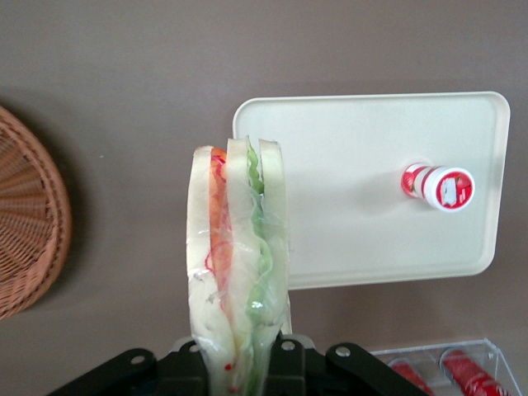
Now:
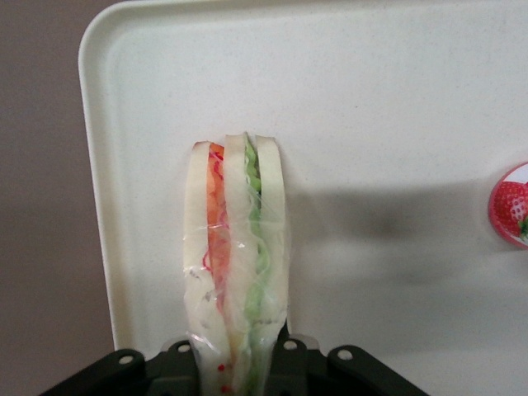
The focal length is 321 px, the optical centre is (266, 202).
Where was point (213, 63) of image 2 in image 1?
[288, 121]
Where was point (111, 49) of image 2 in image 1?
[242, 113]
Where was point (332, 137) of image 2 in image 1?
[339, 153]
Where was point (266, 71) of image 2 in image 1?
[312, 125]
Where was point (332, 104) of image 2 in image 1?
[339, 139]
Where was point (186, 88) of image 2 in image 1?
[276, 131]
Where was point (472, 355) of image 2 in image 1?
[395, 245]
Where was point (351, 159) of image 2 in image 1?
[346, 162]
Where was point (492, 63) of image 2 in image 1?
[399, 124]
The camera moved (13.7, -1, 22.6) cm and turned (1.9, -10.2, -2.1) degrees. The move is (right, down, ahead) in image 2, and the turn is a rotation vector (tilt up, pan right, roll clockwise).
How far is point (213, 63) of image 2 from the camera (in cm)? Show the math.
In image 1: (288, 121)
Lens distortion: small
Corrected for the turn = (288, 121) rotated by (-1.9, 10.2, 2.1) degrees = (349, 132)
Parallax in x = 349 - 213 = 136 px
Pixels from centre = 349 - 266 = 83 px
Depth = (focal length * move right - pixels from centre * move ahead) / parallax = (321 * 13.7 - 83 * 22.6) / 136 = (4397.7 - 1875.8) / 136 = 2521.9 / 136 = 18.5 cm
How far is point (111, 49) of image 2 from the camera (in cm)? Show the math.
In image 1: (242, 113)
Lens distortion: small
Corrected for the turn = (242, 113) rotated by (-1.9, 10.2, 2.1) degrees = (302, 124)
Parallax in x = 302 - 111 = 191 px
Pixels from centre = 302 - 266 = 36 px
Depth = (focal length * move right - pixels from centre * move ahead) / parallax = (321 * 13.7 - 36 * 22.6) / 191 = (4397.7 - 813.6) / 191 = 3584.1 / 191 = 18.8 cm
